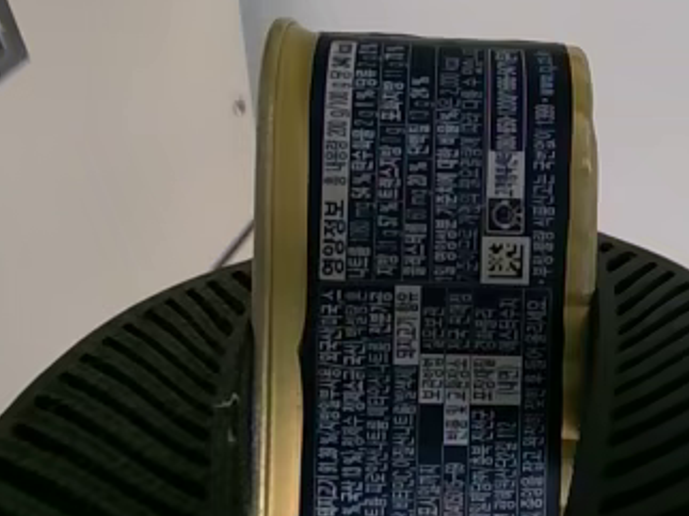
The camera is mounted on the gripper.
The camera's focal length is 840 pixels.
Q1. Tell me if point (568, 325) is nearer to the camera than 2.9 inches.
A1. no

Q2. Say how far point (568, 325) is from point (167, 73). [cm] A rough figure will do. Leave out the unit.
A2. 64

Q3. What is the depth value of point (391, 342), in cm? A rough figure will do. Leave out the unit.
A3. 11

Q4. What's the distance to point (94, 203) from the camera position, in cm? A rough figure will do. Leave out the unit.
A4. 68

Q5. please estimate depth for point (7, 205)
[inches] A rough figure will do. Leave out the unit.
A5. 24

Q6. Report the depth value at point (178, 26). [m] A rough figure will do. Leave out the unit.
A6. 0.68

